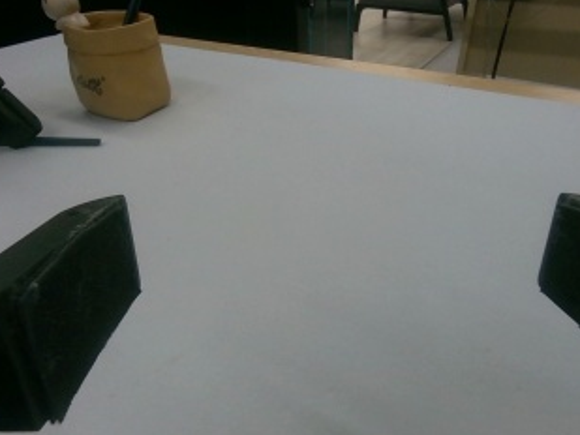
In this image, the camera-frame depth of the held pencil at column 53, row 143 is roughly 33.8 centimetres.
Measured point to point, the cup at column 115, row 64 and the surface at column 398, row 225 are 26.6 centimetres apart.
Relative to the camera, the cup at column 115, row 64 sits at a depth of 34.0 centimetres.
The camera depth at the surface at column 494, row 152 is 28.9 centimetres.
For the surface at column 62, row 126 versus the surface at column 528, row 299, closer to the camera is the surface at column 528, row 299.
